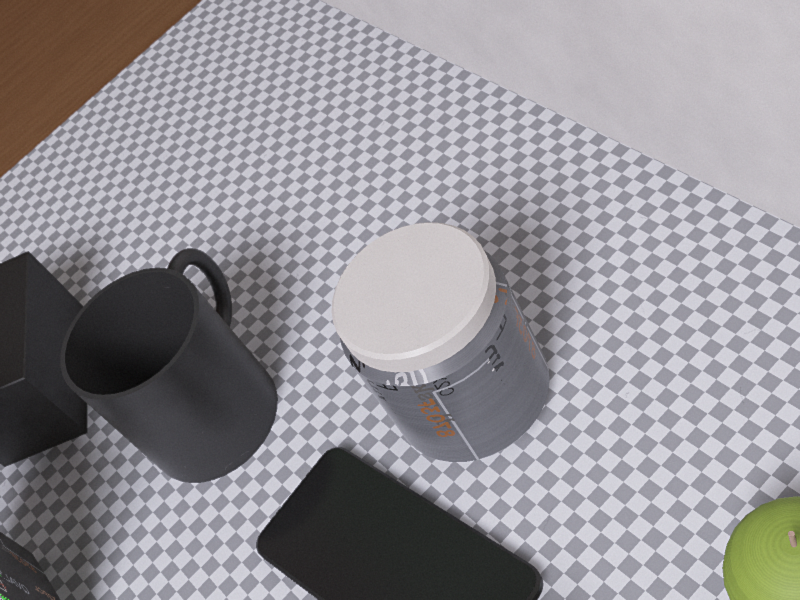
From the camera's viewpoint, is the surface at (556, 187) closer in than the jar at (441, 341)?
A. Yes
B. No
B
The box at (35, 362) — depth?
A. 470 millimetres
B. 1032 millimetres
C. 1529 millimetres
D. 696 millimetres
D
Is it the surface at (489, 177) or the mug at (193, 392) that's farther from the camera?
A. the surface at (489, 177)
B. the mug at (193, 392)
A
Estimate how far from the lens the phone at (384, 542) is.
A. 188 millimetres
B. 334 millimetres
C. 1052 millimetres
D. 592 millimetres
D
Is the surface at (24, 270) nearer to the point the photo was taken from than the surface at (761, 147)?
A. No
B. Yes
A
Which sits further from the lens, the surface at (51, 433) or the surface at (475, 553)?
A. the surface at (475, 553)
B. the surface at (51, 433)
B
